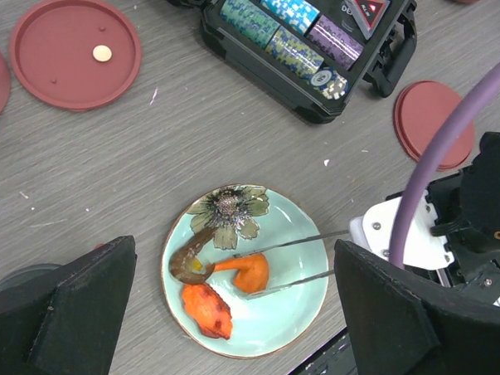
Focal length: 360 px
Q: Judging by the image, which way, down or up, should the pale green plate located at 272,318 go to reach the top lid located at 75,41?
A) up
B) down
A: A
Q: To get the pale green plate located at 272,318 over to the top lid, would it have to go right or left in the image?
A) left
B) right
A: A
